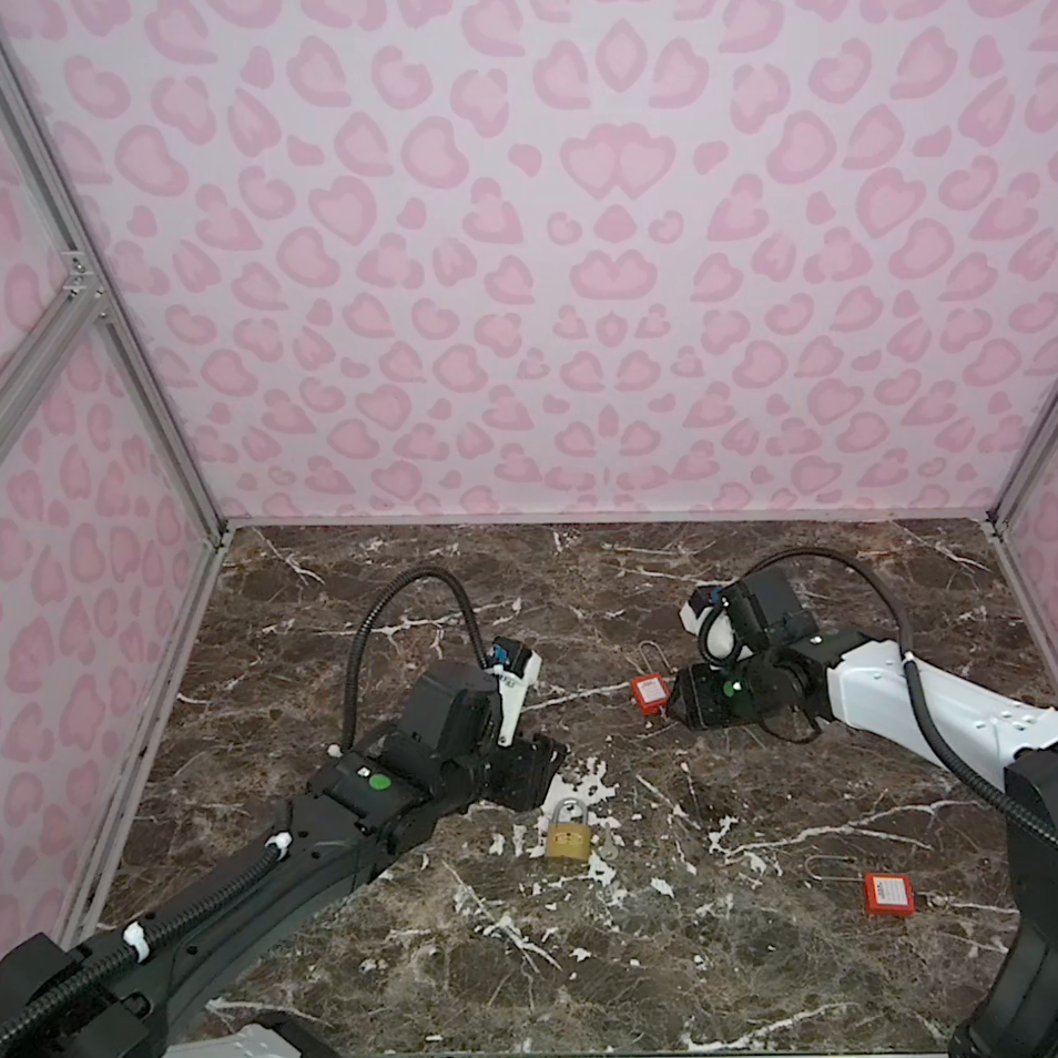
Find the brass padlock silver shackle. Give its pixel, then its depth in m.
(569, 826), 0.933 m
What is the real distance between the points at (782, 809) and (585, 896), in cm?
24.7
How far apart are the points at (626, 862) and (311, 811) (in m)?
0.439
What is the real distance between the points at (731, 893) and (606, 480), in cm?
60.4
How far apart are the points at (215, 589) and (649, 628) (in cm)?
61.1
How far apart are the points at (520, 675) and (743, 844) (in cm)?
35.3
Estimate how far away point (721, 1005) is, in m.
0.812
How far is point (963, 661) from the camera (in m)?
1.069
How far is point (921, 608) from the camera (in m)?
1.127
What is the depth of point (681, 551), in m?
1.192
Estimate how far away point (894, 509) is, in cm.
126.4
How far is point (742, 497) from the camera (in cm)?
125.3
